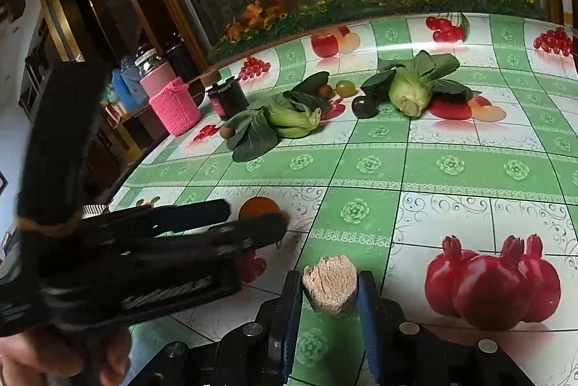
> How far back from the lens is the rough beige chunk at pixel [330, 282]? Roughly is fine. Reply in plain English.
Maybe 0.11 metres.
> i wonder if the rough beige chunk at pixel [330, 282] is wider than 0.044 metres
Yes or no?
No.
